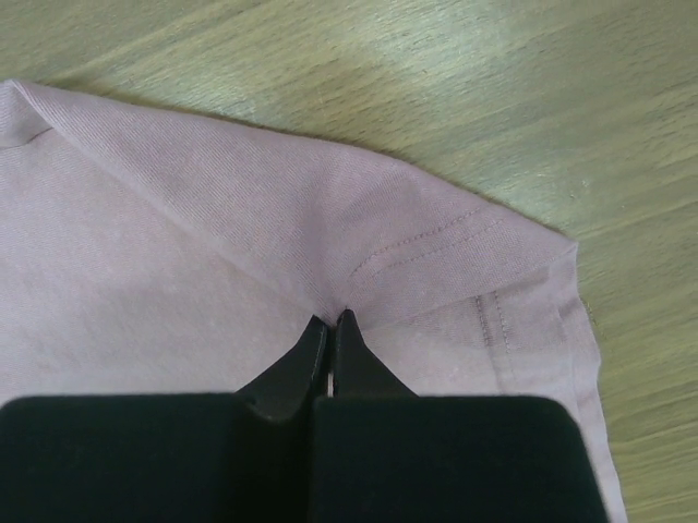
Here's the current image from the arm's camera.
Q: Could you work out the distance between the pink cloth at column 218, row 240 and the surface at column 98, row 49 in centimeters?
A: Estimated: 6.6 cm.
Q: Taking depth into account, what's the distance between the surface at column 338, row 44 and the surface at column 394, row 342 in centimeters?
A: Straight line: 10.2 cm.
Q: Which of the pink cloth at column 218, row 240 and the surface at column 660, row 425 is the camera farther from?
A: That's the surface at column 660, row 425.
